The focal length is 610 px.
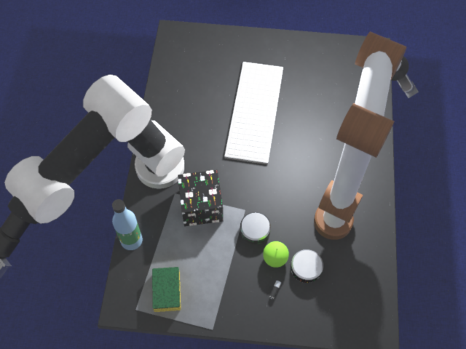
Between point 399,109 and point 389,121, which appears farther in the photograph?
point 399,109

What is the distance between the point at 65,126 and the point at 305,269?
4.662 ft

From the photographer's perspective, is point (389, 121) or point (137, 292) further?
point (137, 292)

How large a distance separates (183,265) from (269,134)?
18.82 inches

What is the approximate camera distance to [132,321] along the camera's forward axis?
159.5 cm

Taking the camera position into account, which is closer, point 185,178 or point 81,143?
point 81,143

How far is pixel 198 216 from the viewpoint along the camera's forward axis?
1672mm

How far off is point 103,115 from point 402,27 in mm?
1941

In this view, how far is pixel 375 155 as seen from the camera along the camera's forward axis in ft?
4.02

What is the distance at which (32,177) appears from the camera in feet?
4.56

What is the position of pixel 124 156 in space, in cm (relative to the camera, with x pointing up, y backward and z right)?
(7.4, -255.4, -45.4)

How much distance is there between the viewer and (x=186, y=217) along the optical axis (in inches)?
65.55

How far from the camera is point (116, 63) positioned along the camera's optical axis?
2782 millimetres

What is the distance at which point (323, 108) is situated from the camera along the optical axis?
6.270ft

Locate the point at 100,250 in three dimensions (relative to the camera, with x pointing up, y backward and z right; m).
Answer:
(-0.293, -2.358, -0.509)

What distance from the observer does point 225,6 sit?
9.663 ft

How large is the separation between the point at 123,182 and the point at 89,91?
112.3 centimetres
